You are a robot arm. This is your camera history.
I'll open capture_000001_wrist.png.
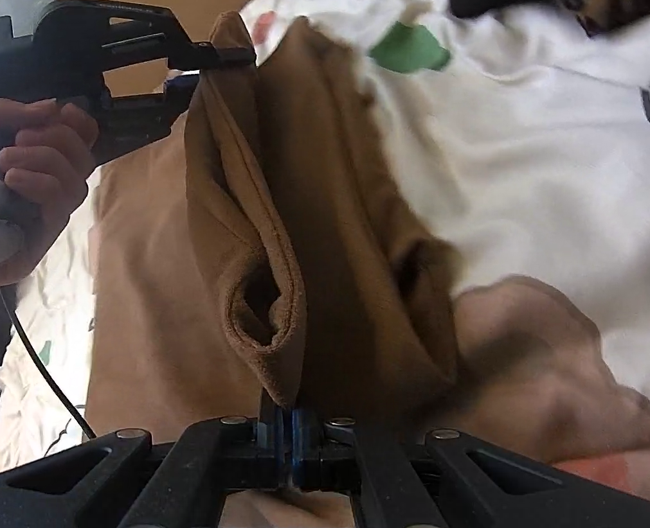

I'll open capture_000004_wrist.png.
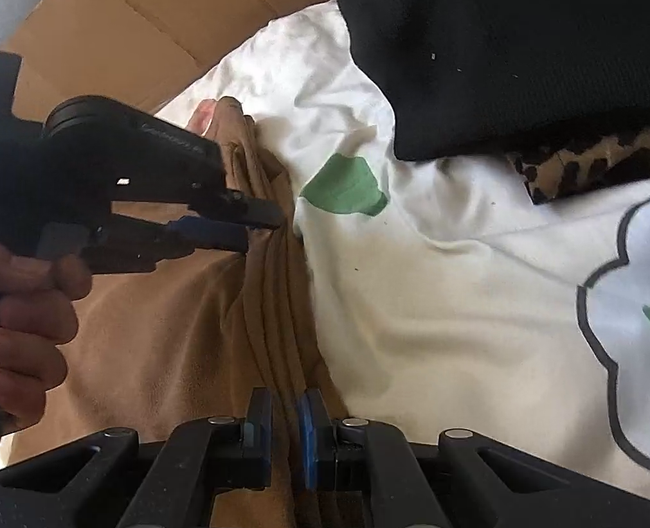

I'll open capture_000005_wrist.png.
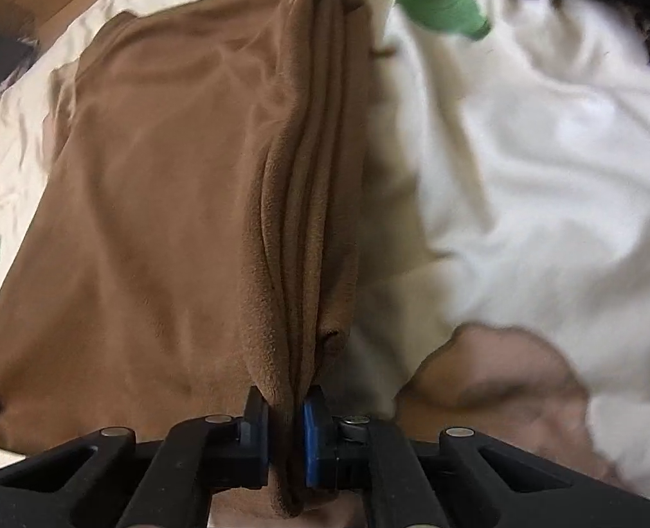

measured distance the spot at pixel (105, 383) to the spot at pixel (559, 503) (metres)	0.16
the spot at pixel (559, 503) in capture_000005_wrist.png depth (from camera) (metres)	0.06
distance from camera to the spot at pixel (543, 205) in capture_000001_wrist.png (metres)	0.16
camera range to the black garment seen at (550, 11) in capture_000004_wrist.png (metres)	0.18
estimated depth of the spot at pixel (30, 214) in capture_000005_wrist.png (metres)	0.43
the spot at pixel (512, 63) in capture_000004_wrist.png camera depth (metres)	0.19
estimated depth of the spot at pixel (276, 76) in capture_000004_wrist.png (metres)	0.40
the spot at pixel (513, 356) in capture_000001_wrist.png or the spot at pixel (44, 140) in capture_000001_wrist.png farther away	spot at pixel (44, 140) in capture_000001_wrist.png
